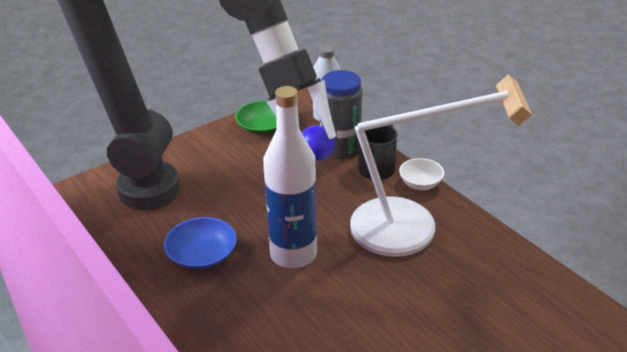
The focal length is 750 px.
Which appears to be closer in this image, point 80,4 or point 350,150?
point 80,4

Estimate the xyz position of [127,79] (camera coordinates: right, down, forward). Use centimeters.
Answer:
(-29.6, -15.4, 119.7)

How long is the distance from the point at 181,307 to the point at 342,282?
24.8 centimetres

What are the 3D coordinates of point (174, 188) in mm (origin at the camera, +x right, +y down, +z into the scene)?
(-244, 22, 1316)

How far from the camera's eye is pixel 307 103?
5.179 feet

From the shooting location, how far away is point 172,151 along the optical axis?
144.7cm

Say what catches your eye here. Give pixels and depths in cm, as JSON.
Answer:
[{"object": "jar", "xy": [344, 110], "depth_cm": 134.8}, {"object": "bowl", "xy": [256, 118], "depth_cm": 152.8}, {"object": "mug", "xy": [379, 151], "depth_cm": 132.7}]

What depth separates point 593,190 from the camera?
2687 millimetres

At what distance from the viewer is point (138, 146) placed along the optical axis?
1.229 m

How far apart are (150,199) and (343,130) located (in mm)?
366

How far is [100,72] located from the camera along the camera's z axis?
117.3 centimetres

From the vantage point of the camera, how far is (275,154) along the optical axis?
1.076 m

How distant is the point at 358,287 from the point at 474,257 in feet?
0.653

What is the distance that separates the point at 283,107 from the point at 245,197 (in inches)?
13.14

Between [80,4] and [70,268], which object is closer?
[70,268]

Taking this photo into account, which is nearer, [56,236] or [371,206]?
[56,236]

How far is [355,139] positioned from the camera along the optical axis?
1399 millimetres

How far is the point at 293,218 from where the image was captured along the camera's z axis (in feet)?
3.697
